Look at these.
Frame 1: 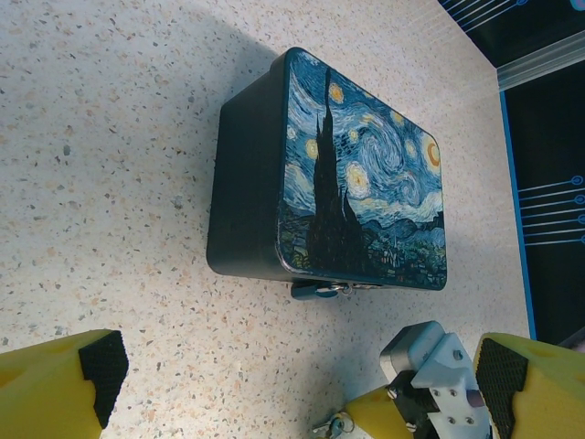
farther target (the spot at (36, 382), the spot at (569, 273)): The spot at (569, 273)
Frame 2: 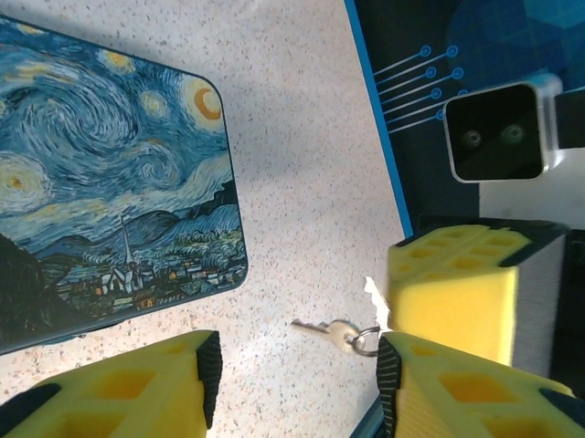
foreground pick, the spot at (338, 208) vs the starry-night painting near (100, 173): The starry-night painting near (100, 173)
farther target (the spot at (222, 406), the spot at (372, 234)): The spot at (372, 234)
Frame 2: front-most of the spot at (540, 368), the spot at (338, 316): The spot at (540, 368)
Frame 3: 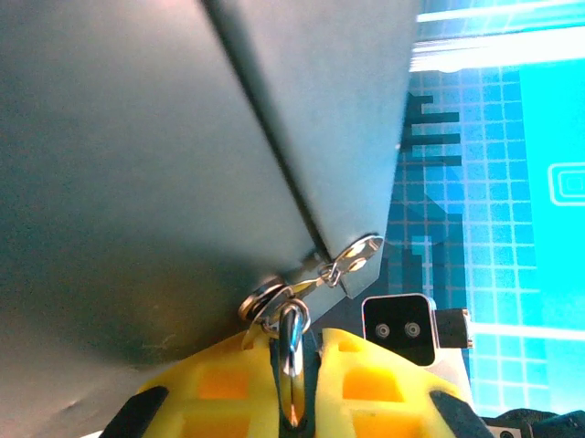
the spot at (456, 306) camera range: 23.3 inches
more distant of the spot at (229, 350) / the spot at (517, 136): The spot at (517, 136)
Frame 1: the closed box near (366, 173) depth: 8.9 inches
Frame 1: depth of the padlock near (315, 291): 9.8 inches
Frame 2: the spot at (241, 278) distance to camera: 8.3 inches
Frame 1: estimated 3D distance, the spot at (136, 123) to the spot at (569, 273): 29.4 inches
